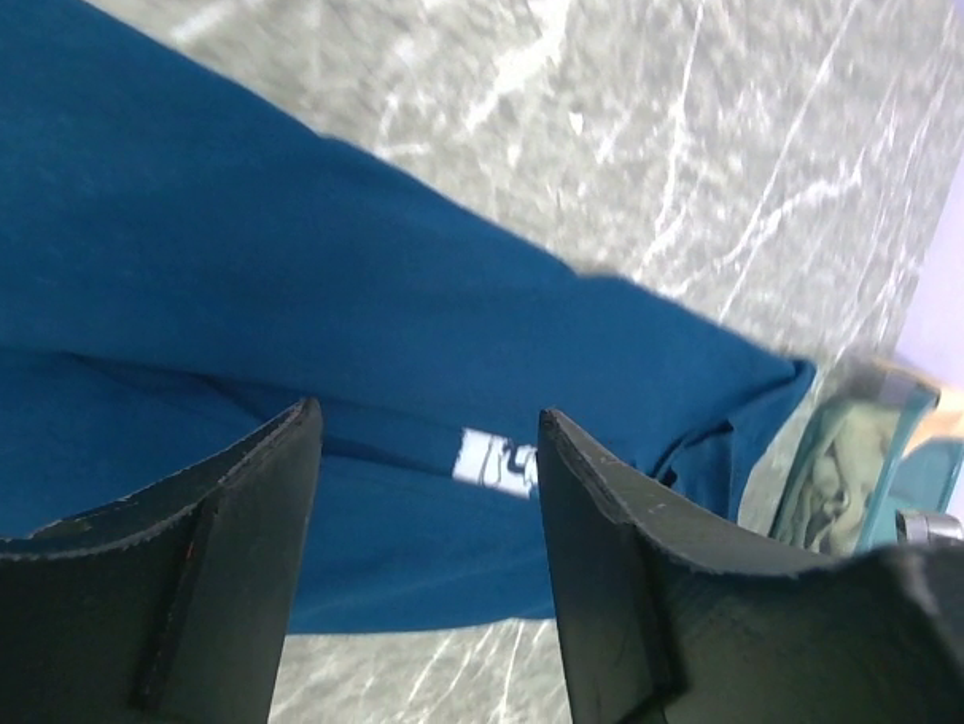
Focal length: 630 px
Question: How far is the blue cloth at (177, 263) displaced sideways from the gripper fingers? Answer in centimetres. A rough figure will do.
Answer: Left by 9 cm.

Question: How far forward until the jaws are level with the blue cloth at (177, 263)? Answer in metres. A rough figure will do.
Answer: Roughly 0.07 m.

